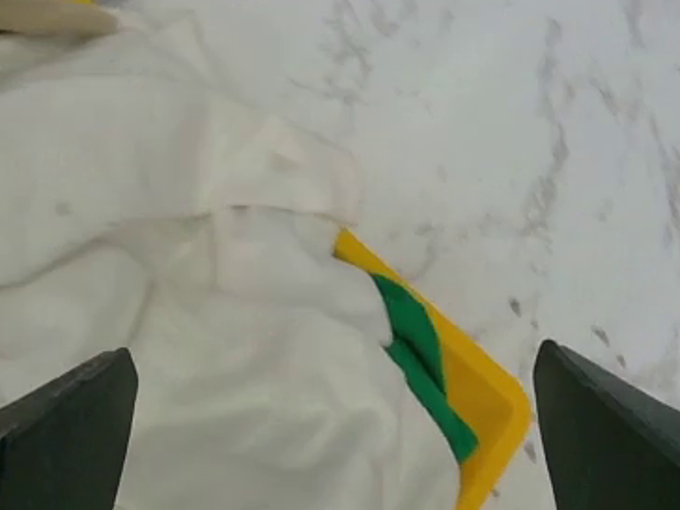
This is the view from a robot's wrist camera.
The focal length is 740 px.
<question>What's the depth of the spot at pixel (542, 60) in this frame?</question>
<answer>50.9 centimetres.</answer>
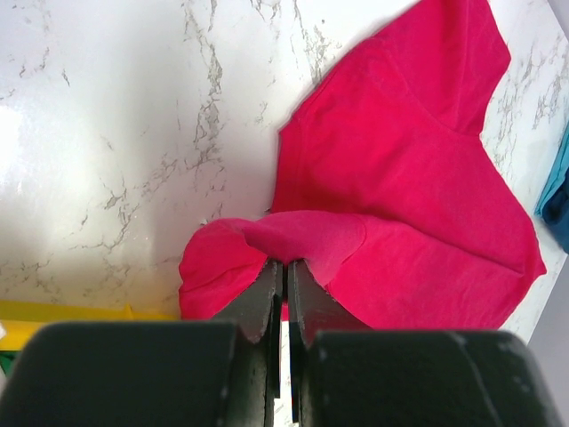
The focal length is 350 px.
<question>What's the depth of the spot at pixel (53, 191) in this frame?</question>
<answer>22.6 centimetres.</answer>
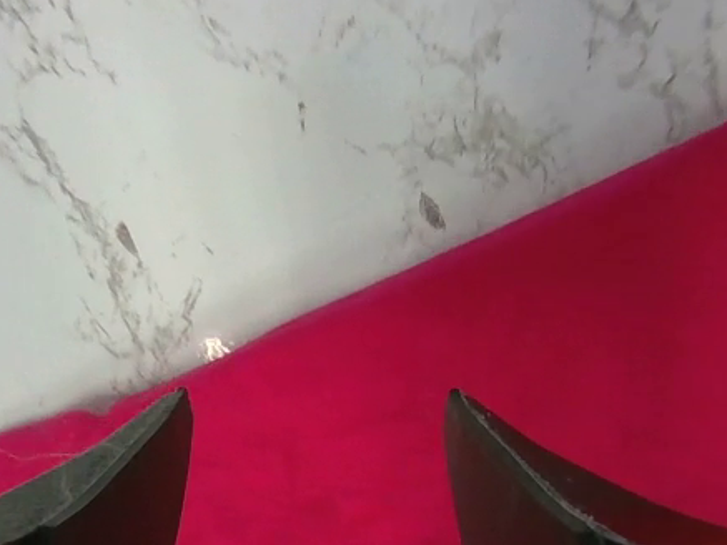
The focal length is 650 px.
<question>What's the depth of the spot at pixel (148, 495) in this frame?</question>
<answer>10.8 centimetres.</answer>
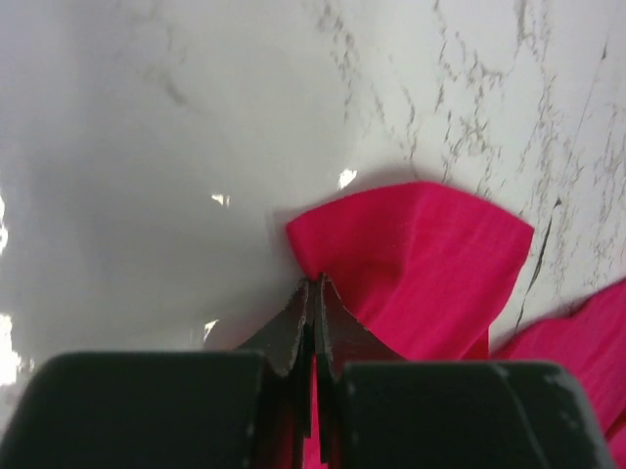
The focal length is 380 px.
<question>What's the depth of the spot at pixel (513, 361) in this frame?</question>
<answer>3.3 centimetres.</answer>
